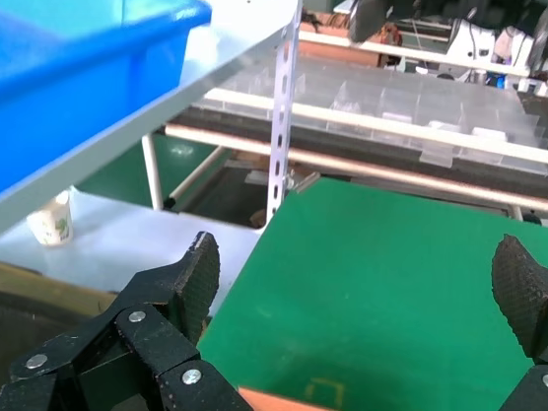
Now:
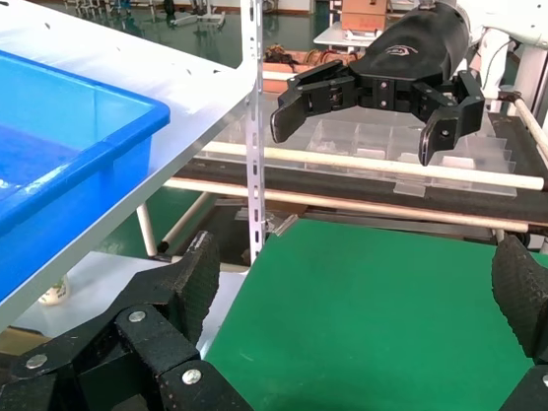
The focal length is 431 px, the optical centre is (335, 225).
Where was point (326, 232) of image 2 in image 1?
[349, 193]
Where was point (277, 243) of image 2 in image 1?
[296, 201]
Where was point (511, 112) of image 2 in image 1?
[540, 92]
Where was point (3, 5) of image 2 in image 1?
out of view
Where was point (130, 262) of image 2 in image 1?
[137, 212]
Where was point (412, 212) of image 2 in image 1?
[437, 183]
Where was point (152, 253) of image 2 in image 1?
[158, 208]
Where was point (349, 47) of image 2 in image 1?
hidden
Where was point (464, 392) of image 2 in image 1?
[497, 368]
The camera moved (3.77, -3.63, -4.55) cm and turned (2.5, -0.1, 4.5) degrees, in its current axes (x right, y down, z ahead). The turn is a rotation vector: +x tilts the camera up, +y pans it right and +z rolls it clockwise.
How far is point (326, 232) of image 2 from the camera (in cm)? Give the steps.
Match in image 1: (349, 193)
Lens distortion: small
Corrected for the turn = (349, 193) rotated by (-2.5, 0.1, -4.5) degrees = (348, 211)
Shift in x = 348 − 326 = 22 px
Pixels from centre = 348 − 335 = 13 px
Depth = (focal length × move right − pixels from centre × move ahead) / shift = (431 × 3.77 − 13 × (-4.55)) / 22 = (1624.87 − (-59.15)) / 22 = 1684.02 / 22 = 76.5 cm
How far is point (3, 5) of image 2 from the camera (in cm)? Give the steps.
Match in image 1: out of view, so can't triangulate
Depth ≈ 61.6 cm
